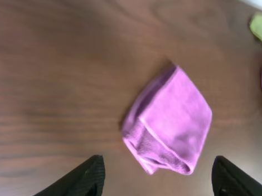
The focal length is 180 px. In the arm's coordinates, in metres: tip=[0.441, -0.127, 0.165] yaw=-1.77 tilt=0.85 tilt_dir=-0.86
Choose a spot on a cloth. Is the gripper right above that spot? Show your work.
Cloth: pixel (169, 122)
Spot straight below the gripper: (78, 144)
Gap right in the image ~ 0.120 m
Gap up in the image ~ 0.033 m
Image right, in the arm's axes = (cos(yaw), sin(yaw)) = (cos(-1.77), sin(-1.77)) = (-0.198, -0.980)
Image up, in the arm's axes = (-sin(yaw), cos(yaw)) = (0.980, -0.198)
Move = gap right * image right + gap up * image up = 0.120 * (-0.198, -0.980) + 0.033 * (0.980, -0.198) = (0.009, -0.124) m
New position = tip + move = (0.441, -0.127) + (0.009, -0.124) = (0.450, -0.251) m
Length of the move = sqrt(0.009**2 + (-0.124)**2) = 0.124 m
Lined up (within 0.02 m)? 0.124 >= 0.02, so no
